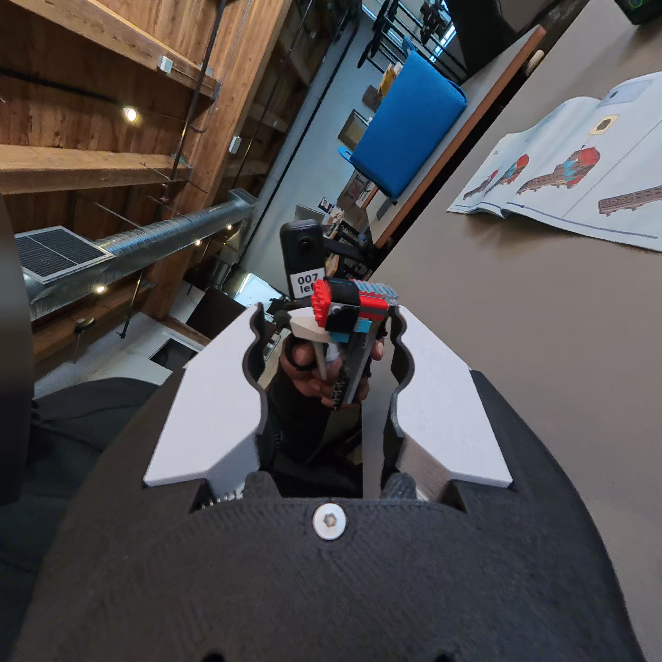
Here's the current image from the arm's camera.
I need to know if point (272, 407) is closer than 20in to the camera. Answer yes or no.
Yes.
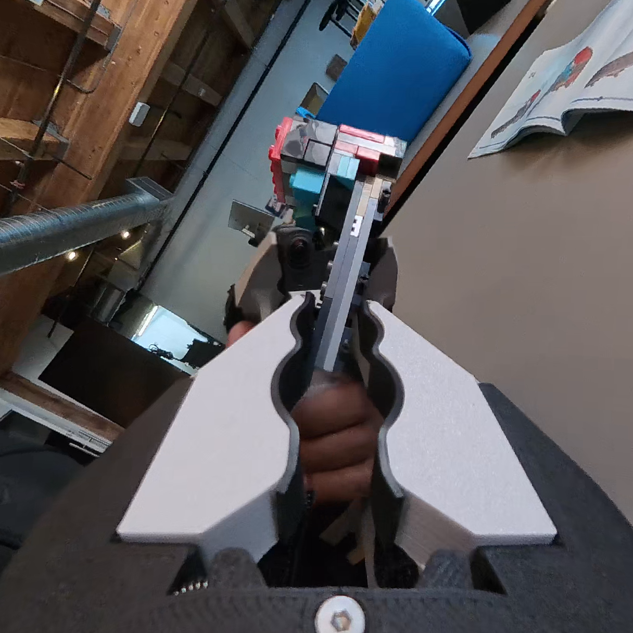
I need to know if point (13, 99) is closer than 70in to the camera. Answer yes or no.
No.
